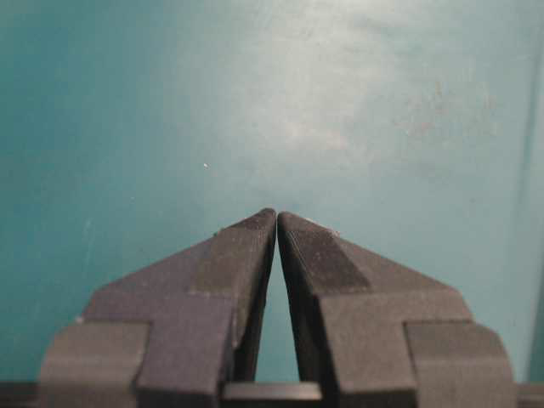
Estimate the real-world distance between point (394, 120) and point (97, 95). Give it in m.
0.138 meters
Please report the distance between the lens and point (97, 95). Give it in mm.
246 millimeters
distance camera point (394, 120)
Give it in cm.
25.2 centimeters
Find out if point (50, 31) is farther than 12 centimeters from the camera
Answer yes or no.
Yes
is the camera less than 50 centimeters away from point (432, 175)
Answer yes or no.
Yes
